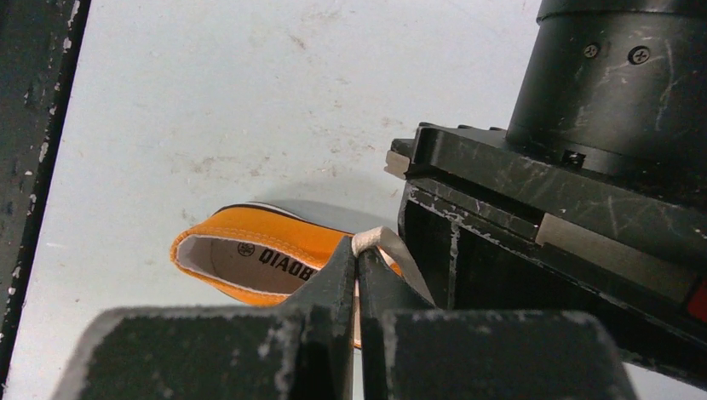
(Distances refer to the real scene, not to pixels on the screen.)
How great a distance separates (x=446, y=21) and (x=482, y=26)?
27mm

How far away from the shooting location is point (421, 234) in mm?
138

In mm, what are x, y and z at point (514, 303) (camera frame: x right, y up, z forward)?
(51, -33, 115)

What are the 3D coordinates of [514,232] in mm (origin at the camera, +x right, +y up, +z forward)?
(43, -9, 97)

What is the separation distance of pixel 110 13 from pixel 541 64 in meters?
0.299

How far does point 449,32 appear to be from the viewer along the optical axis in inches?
10.61

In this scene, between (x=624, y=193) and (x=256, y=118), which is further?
(x=256, y=118)

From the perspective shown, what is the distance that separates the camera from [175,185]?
264 millimetres

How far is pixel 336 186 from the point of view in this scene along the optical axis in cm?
26.7

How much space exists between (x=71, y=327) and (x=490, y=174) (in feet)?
1.008

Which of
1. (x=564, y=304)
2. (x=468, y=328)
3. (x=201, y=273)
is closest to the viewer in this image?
(x=468, y=328)

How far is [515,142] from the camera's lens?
0.326 ft

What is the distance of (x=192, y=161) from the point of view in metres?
0.265

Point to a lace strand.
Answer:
[378,241]

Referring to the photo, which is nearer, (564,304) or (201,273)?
(564,304)

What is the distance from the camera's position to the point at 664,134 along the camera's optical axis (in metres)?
0.074

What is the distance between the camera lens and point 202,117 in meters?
0.265

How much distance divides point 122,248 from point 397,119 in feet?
0.719
